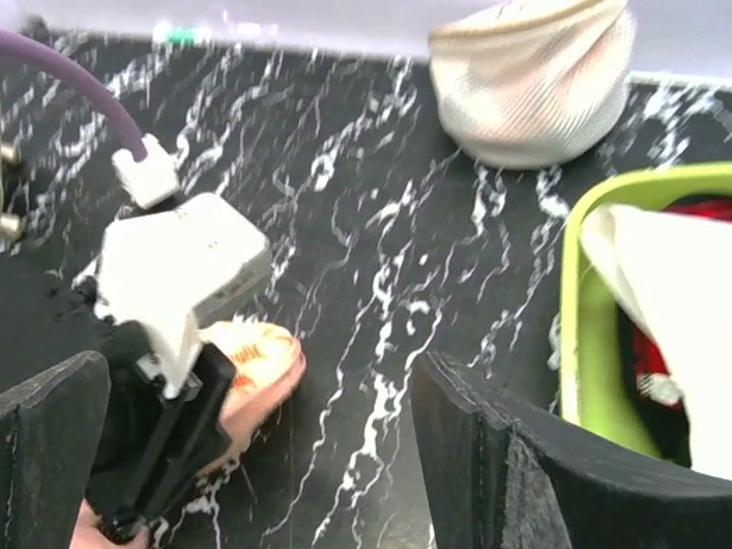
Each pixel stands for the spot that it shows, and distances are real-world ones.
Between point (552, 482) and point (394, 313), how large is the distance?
1.377 ft

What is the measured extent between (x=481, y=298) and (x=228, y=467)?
0.238 metres

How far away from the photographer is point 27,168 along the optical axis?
671mm

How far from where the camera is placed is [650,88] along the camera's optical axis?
61.5 cm

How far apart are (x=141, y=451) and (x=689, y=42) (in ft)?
1.976

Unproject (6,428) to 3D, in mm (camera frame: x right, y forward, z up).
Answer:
(-56, 87, -24)

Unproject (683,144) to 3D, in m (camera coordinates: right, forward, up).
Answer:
(0.275, 0.568, 0.113)

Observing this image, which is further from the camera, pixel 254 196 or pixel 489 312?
pixel 254 196

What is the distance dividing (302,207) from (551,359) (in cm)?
26.2

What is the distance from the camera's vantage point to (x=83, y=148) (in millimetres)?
677

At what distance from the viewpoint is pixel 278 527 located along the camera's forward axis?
40.9 cm

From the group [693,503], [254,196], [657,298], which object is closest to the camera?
[693,503]

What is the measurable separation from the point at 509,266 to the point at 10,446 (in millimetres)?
461

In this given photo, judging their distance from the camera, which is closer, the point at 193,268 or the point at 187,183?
the point at 193,268

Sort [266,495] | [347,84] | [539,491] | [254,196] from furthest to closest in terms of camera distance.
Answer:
[347,84] > [254,196] > [266,495] > [539,491]

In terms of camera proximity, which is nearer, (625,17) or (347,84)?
(625,17)

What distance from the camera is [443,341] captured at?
0.480m

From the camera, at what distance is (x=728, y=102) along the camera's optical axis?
59.1cm

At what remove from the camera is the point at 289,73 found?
0.705 meters

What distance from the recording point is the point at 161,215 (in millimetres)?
227

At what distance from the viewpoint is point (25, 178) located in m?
0.660

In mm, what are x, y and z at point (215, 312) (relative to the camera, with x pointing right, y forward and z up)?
(-59, 231, -15)

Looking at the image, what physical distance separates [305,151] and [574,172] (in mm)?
256
